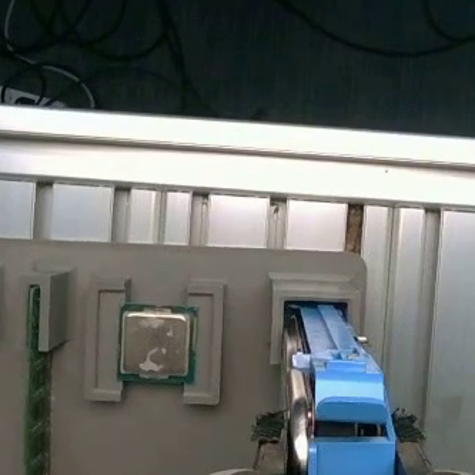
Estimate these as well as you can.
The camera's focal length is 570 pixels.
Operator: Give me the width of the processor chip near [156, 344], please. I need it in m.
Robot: The processor chip near [156, 344]: about 0.036 metres.
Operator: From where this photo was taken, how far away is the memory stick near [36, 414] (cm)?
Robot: 26.1 centimetres, roughly.
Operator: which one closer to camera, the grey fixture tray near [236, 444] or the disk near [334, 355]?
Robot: The disk is nearer.
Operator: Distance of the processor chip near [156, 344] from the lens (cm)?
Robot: Maybe 26.7 centimetres.
